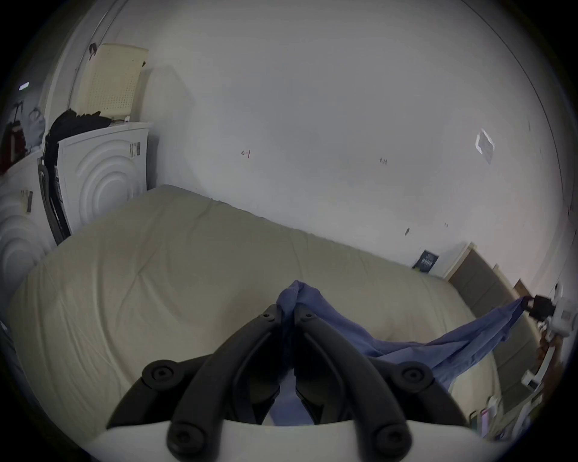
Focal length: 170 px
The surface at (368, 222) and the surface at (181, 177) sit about 1130 millimeters from each other.
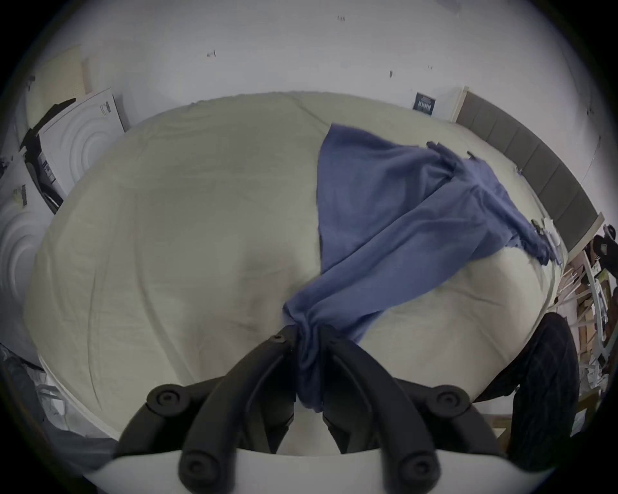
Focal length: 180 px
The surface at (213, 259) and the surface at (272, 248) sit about 54 millimeters from each other.
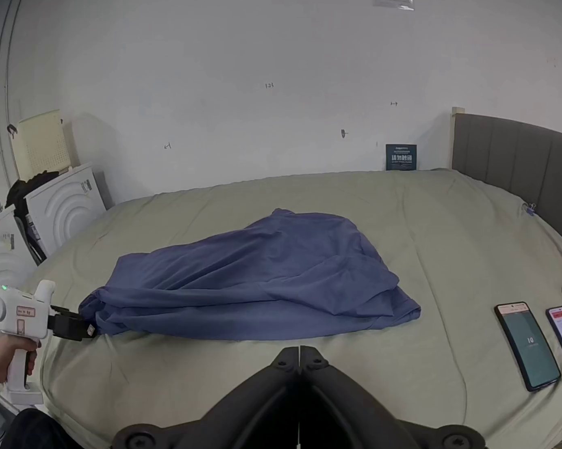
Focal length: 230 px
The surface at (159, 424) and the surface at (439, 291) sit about 462 millimeters from each other.
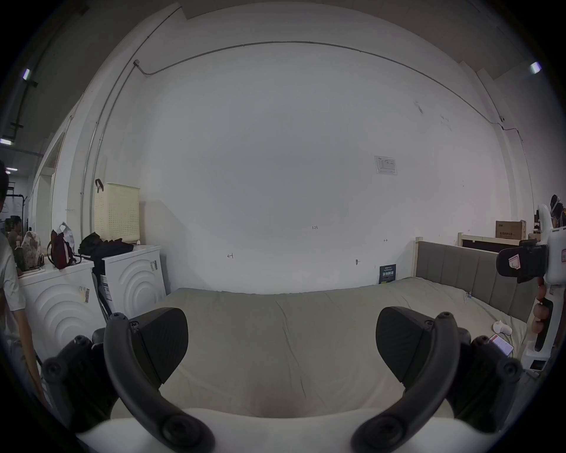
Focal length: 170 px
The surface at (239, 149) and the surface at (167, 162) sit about 693 millimeters from each other.
